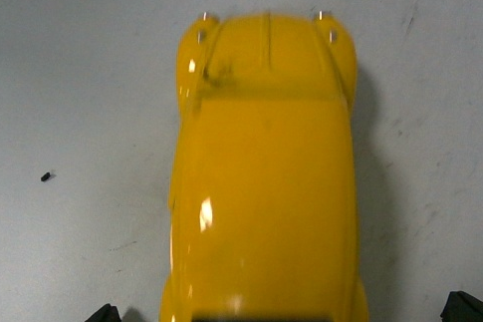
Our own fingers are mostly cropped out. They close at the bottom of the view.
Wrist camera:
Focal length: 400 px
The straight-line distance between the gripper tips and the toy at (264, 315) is 0.028 m.
